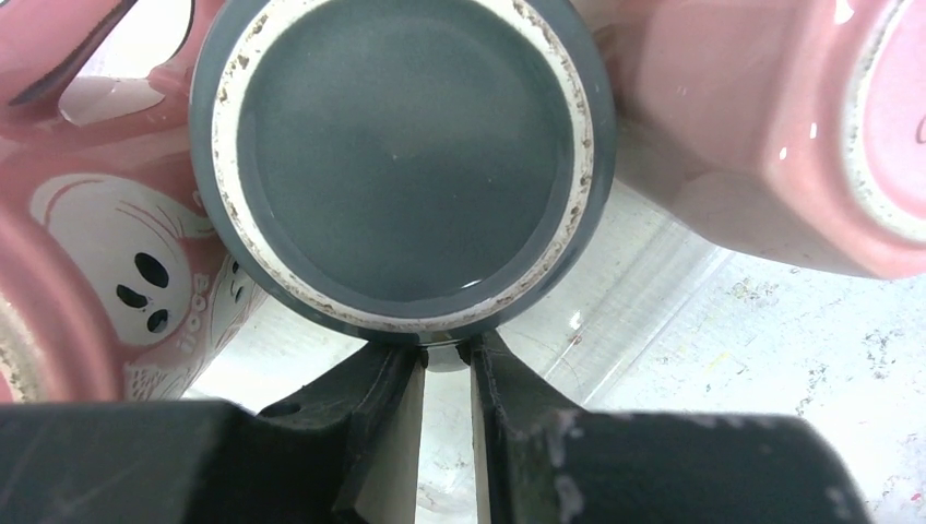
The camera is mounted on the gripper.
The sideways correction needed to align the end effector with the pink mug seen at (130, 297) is 5 centimetres left.
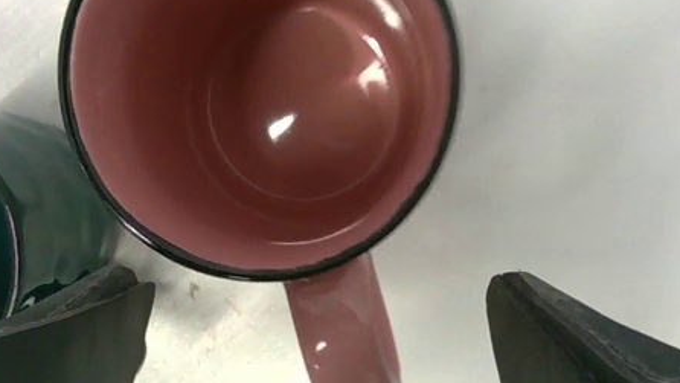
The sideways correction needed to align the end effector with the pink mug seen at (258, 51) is 2 centimetres left.
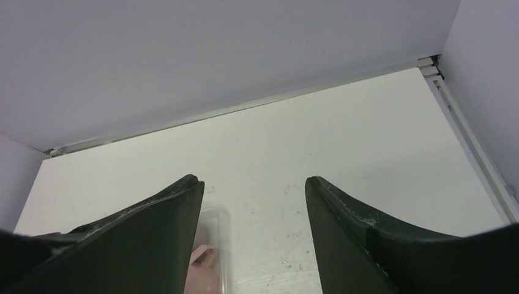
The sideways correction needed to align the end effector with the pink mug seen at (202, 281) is 9 centimetres left.
